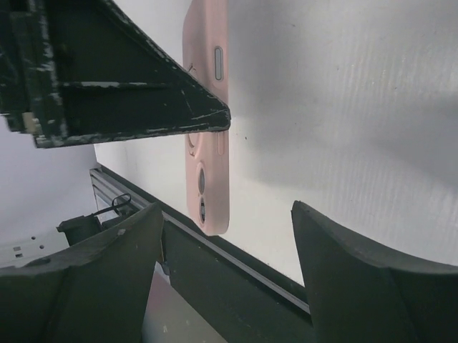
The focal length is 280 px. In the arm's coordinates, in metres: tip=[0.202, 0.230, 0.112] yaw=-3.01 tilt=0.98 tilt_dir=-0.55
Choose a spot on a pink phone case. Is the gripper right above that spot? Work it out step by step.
Pink phone case: pixel (205, 21)
Going straight down, the gripper lands at: (332, 169)
Gap right in the image ≈ -0.026 m
Gap up in the image ≈ 0.094 m
Image right, in the arm's axes = (cos(yaw), sin(yaw)) = (cos(-3.01), sin(-3.01)) = (-0.991, -0.131)
Image up, in the arm's axes = (-sin(yaw), cos(yaw)) = (0.131, -0.991)
Move = gap right × image right + gap up × image up = -0.026 × (-0.991, -0.131) + 0.094 × (0.131, -0.991) = (0.038, -0.090) m
Goal = tip + move = (0.202, 0.230) + (0.038, -0.090) = (0.240, 0.140) m
Distance to move = √(0.038² + (-0.090)²) = 0.098 m
Lined up (within 0.02 m)? 0.098 ≥ 0.02, so no
